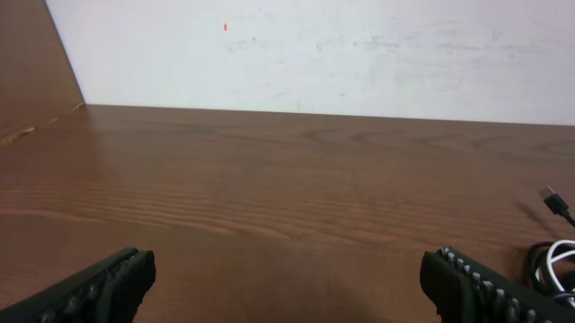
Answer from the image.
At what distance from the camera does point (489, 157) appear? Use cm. 46.9 centimetres
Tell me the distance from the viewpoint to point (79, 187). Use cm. 40.3 centimetres
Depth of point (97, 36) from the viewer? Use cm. 58.8 centimetres
